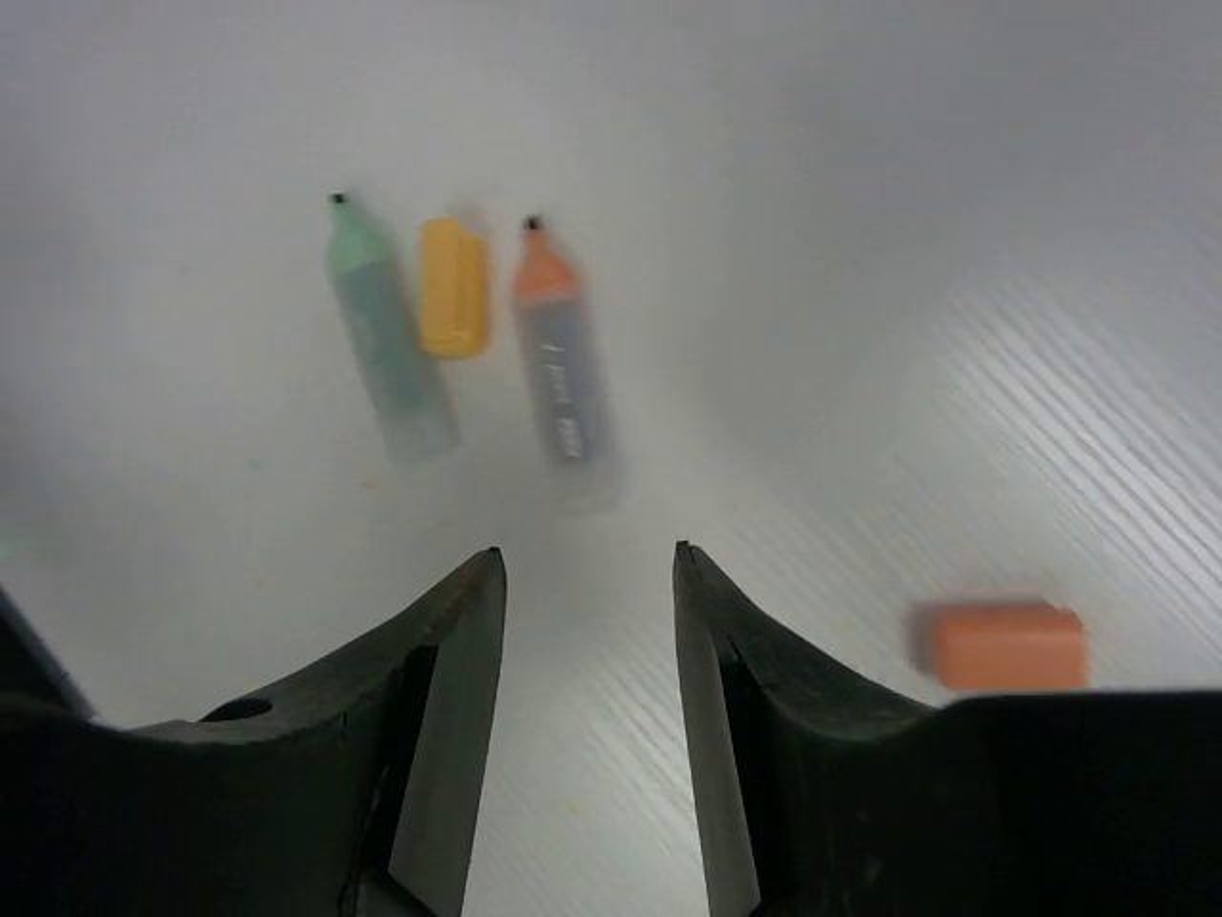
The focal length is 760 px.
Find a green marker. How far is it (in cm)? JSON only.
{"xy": [363, 266], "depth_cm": 27.2}
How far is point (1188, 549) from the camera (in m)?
0.217
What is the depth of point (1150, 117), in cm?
21.2
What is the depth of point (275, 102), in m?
0.281
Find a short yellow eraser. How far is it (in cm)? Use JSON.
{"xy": [451, 253], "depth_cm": 25.3}
